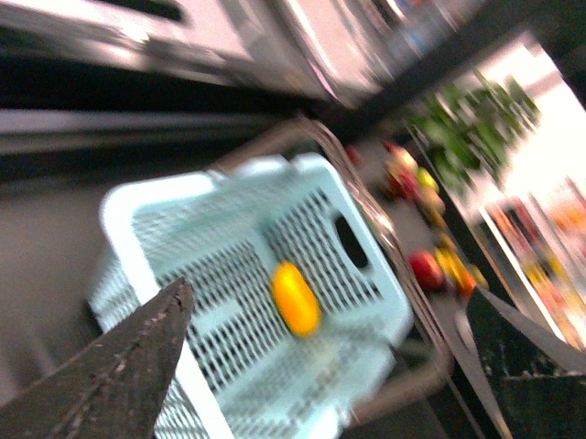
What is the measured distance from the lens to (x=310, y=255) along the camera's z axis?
60.9 centimetres

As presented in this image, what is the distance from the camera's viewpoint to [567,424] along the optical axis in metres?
0.067

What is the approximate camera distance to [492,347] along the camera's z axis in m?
0.089

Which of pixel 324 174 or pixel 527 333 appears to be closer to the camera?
pixel 527 333

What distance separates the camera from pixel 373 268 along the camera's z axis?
0.548 meters

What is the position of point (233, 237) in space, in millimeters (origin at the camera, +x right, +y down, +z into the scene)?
(-95, 21, 583)

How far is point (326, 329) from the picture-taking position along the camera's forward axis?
60.7 cm

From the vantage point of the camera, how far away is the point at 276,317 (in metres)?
0.611

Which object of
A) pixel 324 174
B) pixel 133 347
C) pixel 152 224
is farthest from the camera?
pixel 324 174

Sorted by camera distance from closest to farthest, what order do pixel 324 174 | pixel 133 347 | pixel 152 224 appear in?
pixel 133 347 < pixel 152 224 < pixel 324 174

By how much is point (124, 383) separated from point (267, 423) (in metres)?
0.342

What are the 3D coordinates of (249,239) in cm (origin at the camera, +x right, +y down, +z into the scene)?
(-7.5, 2.6, 63.4)

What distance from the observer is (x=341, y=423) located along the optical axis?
333 millimetres

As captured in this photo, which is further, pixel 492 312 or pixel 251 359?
pixel 251 359

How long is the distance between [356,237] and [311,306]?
152 mm

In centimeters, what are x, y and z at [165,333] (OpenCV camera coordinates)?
(-3.0, 2.5, 8.5)

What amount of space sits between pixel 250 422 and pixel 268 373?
138 mm

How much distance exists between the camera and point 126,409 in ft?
0.235

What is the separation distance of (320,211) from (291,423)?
0.319 meters

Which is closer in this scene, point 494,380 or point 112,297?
point 494,380

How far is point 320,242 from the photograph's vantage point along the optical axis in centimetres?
59.5

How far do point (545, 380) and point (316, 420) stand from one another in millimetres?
311

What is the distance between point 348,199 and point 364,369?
23.1cm
